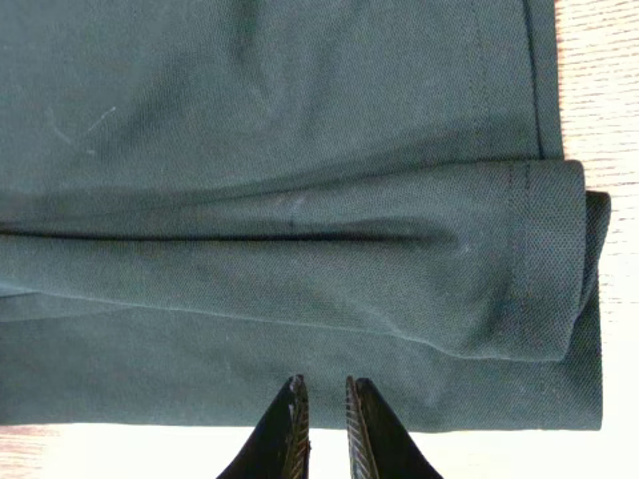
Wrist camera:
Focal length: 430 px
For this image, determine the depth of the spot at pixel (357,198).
6.5 inches

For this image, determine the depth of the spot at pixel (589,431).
6.5 inches

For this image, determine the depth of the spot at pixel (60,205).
8.1 inches

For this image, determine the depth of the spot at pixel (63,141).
7.8 inches

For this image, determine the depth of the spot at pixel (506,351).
6.2 inches

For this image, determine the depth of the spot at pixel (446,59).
5.8 inches

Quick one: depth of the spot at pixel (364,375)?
7.3 inches

